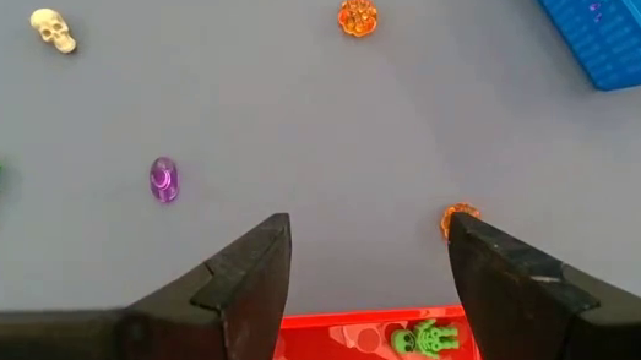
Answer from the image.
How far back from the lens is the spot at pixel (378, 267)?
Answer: 8.9 in
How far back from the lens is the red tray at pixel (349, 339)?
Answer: 8.3 in
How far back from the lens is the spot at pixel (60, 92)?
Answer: 8.7 in
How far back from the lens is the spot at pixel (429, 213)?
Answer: 9.2 in
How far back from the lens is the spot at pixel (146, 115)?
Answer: 8.9 in
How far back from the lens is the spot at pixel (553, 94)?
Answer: 10.0 in
